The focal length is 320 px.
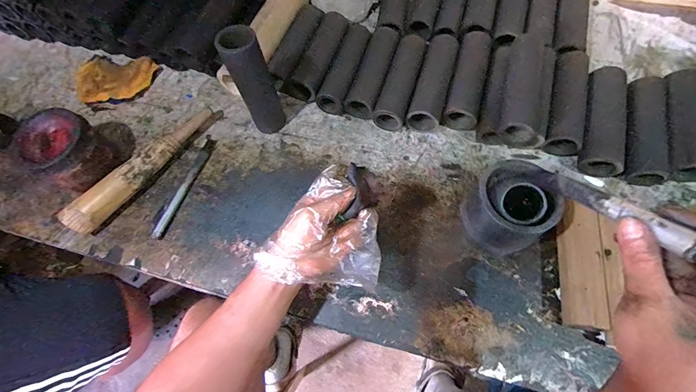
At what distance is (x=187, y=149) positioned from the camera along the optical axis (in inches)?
22.40

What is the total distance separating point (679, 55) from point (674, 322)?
0.623 meters

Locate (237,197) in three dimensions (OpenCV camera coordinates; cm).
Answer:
(-18.4, 0.2, 53.9)

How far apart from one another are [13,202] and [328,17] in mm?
632

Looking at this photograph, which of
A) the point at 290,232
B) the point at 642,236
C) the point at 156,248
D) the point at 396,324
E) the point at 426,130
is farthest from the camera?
the point at 426,130

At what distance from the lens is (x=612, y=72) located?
0.544m

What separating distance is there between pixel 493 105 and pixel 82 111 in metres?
0.735

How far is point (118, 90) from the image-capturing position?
0.618 m

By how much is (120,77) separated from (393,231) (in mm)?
601

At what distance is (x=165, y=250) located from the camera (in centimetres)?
49.6

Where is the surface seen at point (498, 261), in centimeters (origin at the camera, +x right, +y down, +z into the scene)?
(22.3, 9.7, 47.9)

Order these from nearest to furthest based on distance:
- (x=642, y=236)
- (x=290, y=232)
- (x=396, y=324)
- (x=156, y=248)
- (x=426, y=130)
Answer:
(x=642, y=236)
(x=290, y=232)
(x=396, y=324)
(x=156, y=248)
(x=426, y=130)

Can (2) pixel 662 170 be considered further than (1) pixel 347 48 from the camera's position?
No

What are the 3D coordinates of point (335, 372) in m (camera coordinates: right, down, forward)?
(-0.034, 0.493, 0.898)

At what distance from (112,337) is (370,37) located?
704mm

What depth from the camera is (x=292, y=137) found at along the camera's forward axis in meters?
0.582

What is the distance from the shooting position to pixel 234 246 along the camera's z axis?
1.641 feet

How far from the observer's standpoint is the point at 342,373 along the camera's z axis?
89.7cm

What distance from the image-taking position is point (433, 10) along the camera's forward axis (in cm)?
63.7

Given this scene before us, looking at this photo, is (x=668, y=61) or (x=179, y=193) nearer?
(x=179, y=193)

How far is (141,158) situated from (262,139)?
193 millimetres

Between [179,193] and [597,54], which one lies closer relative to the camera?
[179,193]

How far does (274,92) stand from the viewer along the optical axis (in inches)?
22.23
